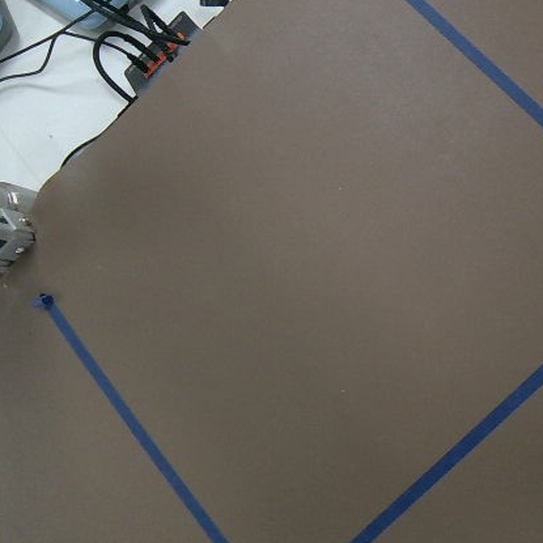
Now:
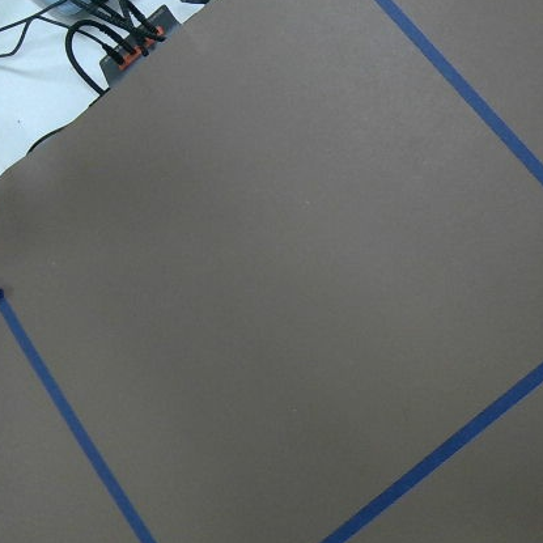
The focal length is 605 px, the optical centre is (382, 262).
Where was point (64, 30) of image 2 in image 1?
[90, 43]
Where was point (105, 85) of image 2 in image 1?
[133, 93]
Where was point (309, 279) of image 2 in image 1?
[347, 263]
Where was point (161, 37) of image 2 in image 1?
[185, 41]
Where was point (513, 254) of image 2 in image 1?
out of view
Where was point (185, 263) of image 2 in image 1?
[225, 257]
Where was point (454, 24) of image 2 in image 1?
[471, 2]
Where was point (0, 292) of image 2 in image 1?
[50, 298]
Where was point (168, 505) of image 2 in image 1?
[226, 491]
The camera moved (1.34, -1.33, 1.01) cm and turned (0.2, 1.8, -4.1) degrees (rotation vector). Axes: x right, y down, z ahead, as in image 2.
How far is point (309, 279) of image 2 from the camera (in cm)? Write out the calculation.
Same point in image 1: (347, 263)
Lens distortion: small
Without the rotation = (347, 263) rotated by (-0.2, -1.8, 4.1) degrees = (328, 262)
Disparity in x = 328 - 309 = 19 px
Pixels from centre = 328 - 382 = -54 px
Depth = (focal length * move right - pixels from centre * move ahead) / disparity = (605 * 1.34 - (-54) * 1.01) / 19 = (810.7 - (-54.54)) / 19 = 865.24 / 19 = 45.5 cm
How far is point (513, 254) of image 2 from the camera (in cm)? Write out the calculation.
Same point in image 1: out of view, so can't triangulate
Estimated depth ≈ 43.0 cm
